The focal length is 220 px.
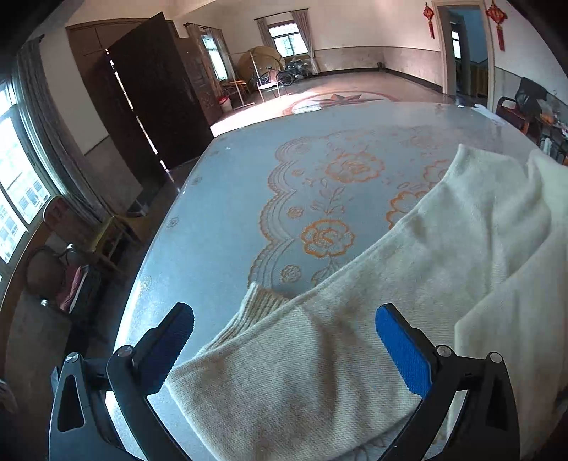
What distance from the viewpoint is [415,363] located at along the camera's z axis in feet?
0.211

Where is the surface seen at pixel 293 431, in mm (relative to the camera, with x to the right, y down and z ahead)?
(7, 142, 120)

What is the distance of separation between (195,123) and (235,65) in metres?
3.188

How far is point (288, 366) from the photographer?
0.515 feet

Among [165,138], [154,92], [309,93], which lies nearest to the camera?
[154,92]

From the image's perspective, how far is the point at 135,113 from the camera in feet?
7.184

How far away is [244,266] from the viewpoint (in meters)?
0.255

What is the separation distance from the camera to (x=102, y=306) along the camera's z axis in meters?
1.532

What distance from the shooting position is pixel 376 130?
0.397 metres

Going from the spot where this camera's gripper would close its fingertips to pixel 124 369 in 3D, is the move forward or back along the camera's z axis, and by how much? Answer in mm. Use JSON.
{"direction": "back", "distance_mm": 79}

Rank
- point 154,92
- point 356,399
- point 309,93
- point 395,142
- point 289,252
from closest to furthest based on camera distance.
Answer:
point 356,399, point 289,252, point 395,142, point 154,92, point 309,93

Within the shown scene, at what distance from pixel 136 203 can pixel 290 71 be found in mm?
4904

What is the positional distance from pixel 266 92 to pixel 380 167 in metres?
5.295

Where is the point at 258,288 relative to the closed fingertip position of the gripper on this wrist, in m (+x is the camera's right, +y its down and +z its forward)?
(-0.025, 0.013, 0.088)

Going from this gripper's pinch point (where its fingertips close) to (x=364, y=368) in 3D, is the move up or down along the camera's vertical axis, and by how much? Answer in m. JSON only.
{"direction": "down", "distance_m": 0.064}

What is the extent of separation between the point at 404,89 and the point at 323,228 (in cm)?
487.6

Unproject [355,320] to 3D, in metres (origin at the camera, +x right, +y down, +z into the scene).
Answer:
(0.061, 0.067, 0.172)

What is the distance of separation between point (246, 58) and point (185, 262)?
5.966 m

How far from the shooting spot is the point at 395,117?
43.0cm

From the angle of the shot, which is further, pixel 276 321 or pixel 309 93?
pixel 309 93

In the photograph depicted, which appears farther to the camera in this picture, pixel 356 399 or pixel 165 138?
pixel 165 138

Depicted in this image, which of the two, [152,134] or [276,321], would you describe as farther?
[152,134]

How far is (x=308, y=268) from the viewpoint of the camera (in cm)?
23.2

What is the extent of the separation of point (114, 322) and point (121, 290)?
33.0cm

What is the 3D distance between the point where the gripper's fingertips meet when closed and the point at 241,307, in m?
0.095

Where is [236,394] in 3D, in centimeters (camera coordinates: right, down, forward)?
(-3.9, 12.7, 14.9)

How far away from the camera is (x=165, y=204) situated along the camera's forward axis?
7.804 ft
